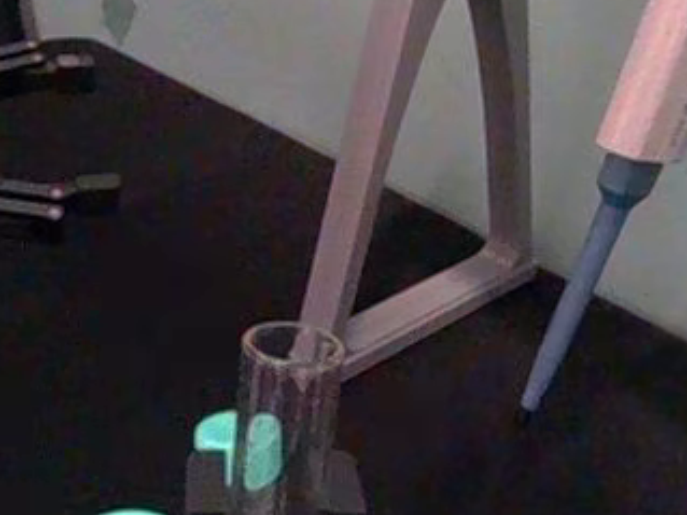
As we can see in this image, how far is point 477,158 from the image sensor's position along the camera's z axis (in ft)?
1.750

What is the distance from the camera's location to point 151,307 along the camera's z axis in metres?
0.457

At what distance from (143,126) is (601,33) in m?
0.361

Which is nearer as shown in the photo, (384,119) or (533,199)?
(384,119)

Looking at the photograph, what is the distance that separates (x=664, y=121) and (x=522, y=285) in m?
0.247

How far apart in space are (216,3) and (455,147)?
0.833 ft

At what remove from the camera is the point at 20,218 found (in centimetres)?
32.6

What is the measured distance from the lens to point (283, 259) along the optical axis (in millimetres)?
505

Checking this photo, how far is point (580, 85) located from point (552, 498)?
21.3cm

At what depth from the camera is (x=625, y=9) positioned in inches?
16.68

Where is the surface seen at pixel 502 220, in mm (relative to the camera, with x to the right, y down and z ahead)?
(85, -21, 476)

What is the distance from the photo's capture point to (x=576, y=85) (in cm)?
45.8

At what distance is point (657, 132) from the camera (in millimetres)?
256

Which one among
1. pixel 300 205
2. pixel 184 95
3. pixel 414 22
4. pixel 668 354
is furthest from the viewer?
pixel 184 95

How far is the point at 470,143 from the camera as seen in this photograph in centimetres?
53.2

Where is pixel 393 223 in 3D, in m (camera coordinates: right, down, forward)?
(0.030, -0.022, 0.545)

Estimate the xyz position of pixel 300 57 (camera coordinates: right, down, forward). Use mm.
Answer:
(-32, -147, 615)

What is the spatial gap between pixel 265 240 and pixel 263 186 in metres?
0.071

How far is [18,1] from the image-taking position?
924 mm

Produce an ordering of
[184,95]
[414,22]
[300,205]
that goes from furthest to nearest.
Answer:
[184,95] > [300,205] > [414,22]

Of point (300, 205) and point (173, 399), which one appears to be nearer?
point (173, 399)

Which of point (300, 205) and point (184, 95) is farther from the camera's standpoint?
point (184, 95)
